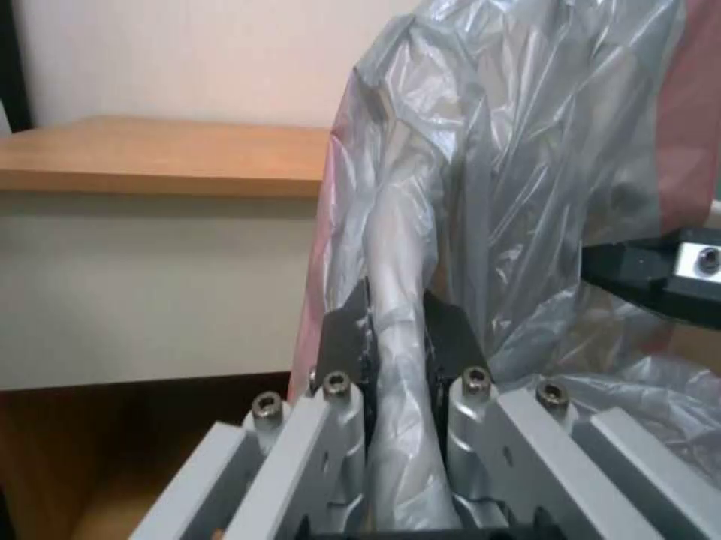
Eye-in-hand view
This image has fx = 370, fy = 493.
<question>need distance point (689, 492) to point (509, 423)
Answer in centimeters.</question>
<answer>roughly 3.0 centimeters</answer>
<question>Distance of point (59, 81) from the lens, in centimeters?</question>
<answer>I'd say 54.9 centimeters.</answer>
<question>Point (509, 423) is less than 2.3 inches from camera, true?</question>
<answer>No</answer>
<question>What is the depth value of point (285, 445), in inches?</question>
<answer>About 3.1 inches from the camera.</answer>
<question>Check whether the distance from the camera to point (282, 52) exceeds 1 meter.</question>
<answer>No</answer>
